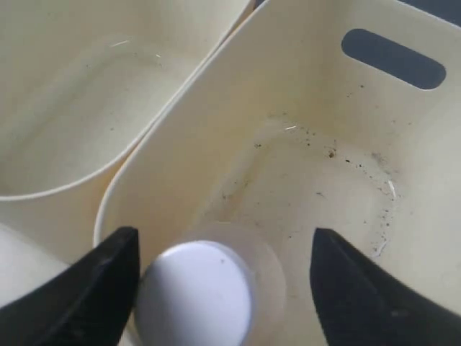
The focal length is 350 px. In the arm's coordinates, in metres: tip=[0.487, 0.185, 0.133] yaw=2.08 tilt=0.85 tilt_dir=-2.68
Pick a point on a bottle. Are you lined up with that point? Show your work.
Bottle: at (195, 291)
Going straight down, the gripper lands at: (211, 303)
Gap right in the picture: about -0.010 m
Gap up in the picture: about -0.015 m, after correcting for the viewing angle (in raw pixels, the point is above the landing spot)
Picture right, in the arm's axes = (cos(yaw), sin(yaw)) = (cos(2.08), sin(2.08)) = (-0.487, 0.873)
Picture up, in the arm's axes = (-sin(yaw), cos(yaw)) = (-0.873, -0.487)
Move = gap right * picture right + gap up * picture up = -0.010 * (-0.487, 0.873) + (-0.015) * (-0.873, -0.487) = (0.018, -0.001) m
Target = tip + move = (0.487, 0.185) + (0.018, -0.001) = (0.505, 0.184) m
Length of the move = sqrt(0.018^2 + (-0.001)^2) = 0.018 m
Lined up (within 0.02 m)? 0.018 < 0.02, so yes
